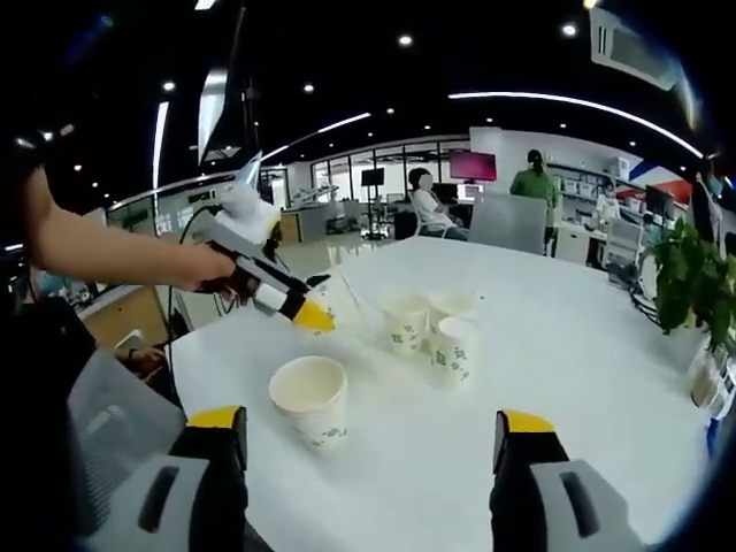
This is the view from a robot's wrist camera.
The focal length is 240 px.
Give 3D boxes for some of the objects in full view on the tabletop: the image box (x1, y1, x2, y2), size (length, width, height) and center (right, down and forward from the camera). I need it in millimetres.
1. white paper cup: [269, 356, 347, 450]; [72, 65, 89]; [-54, 141, 222] mm

